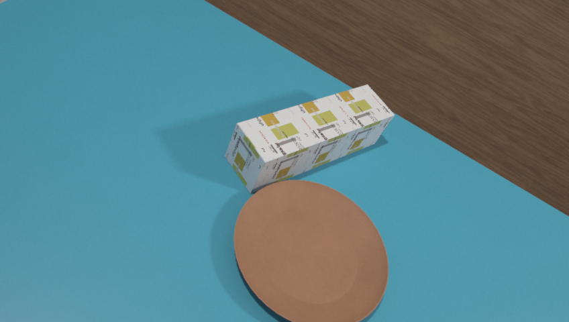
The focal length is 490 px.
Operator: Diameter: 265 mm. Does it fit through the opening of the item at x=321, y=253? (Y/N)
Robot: N
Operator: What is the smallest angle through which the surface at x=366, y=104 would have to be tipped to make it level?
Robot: 0 deg
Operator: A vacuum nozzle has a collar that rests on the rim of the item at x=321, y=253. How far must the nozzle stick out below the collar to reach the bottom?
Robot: 14 mm
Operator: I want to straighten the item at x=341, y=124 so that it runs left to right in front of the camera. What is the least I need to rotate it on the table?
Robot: 35 deg
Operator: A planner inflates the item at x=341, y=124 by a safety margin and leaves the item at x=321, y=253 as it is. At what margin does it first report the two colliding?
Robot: 6 mm
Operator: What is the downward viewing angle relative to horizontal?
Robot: 48 deg
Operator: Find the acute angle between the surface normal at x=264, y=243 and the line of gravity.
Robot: 0 deg
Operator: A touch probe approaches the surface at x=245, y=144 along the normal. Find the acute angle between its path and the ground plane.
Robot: 0 deg
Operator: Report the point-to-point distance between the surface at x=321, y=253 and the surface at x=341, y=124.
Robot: 165 mm
